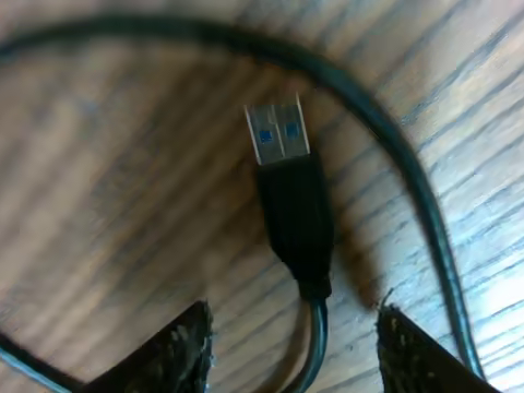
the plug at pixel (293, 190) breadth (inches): 0.6
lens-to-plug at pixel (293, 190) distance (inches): 3.3
